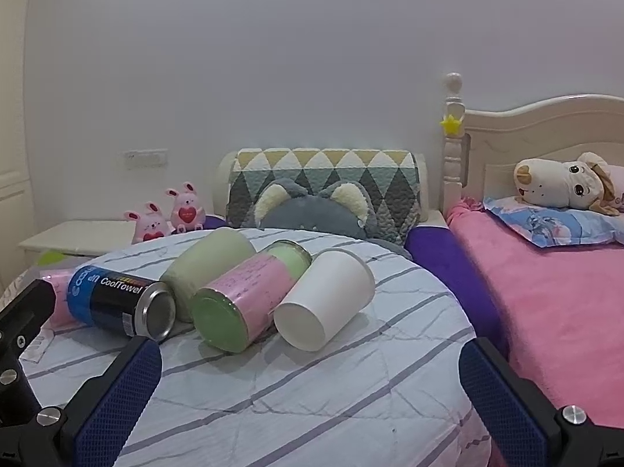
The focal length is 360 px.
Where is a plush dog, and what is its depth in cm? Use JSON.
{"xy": [598, 191], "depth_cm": 91.9}
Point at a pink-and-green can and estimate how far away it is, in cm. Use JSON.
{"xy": [251, 301], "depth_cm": 29.5}
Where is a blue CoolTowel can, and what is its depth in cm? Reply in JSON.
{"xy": [122, 301], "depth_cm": 28.8}
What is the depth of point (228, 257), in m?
0.38
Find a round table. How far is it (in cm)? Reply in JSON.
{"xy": [269, 427], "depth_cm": 21.8}
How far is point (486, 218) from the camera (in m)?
1.11
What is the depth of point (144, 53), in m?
1.29
